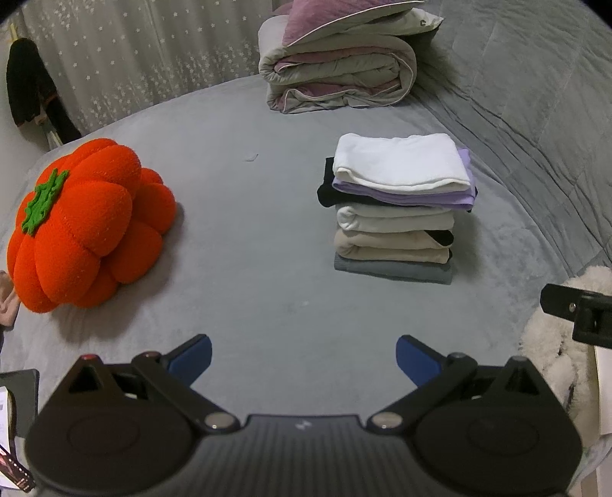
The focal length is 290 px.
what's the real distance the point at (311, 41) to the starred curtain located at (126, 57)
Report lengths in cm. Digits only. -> 168
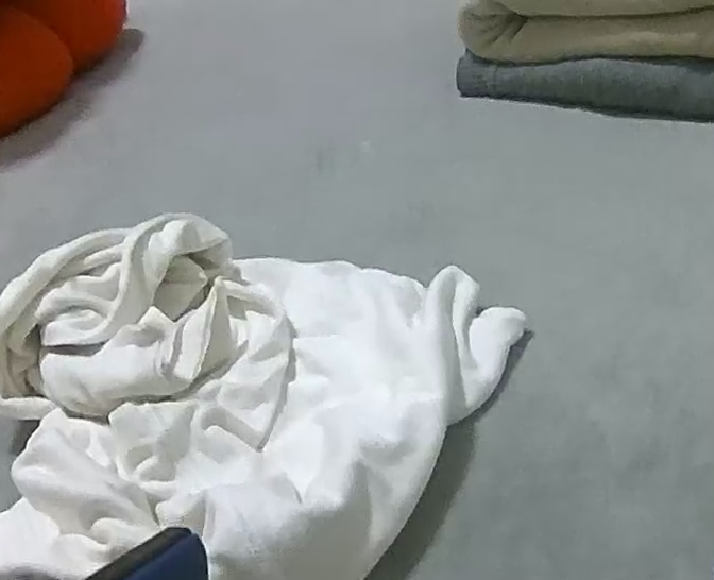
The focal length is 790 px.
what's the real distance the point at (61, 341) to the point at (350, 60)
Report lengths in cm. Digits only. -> 35
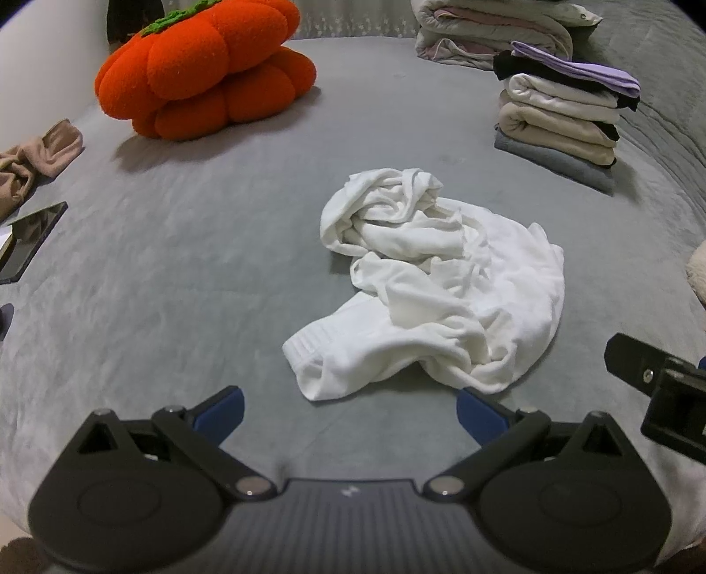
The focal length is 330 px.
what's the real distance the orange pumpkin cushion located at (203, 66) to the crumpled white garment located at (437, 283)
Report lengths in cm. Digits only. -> 43
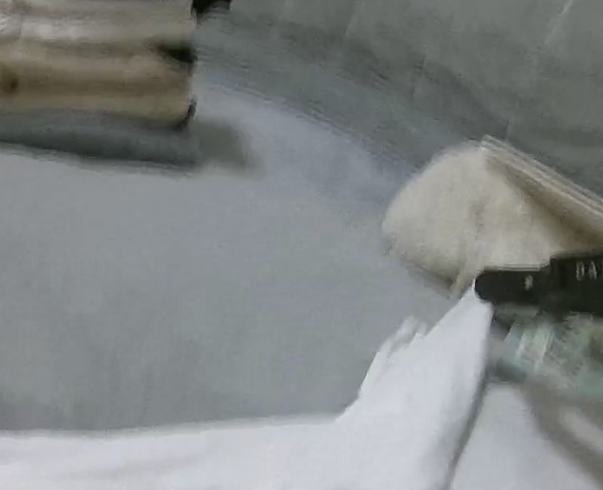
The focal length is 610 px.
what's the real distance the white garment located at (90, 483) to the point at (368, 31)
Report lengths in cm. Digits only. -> 77
